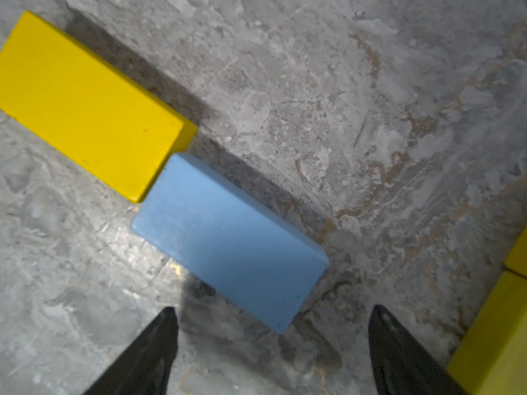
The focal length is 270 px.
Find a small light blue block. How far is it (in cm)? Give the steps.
Position in the image: (198, 218)
Edge pixels: (153, 186), (307, 295)
Apparent size = sqrt((307 - 153)^2 + (295 - 186)^2) = 189 px
True size: about 5.9 cm
Depth = focal length * true size / apparent size = 270 * 5.9 / 189 = 8.4 cm
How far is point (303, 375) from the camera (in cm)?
10.3
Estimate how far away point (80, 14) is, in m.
0.10
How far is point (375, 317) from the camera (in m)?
0.09
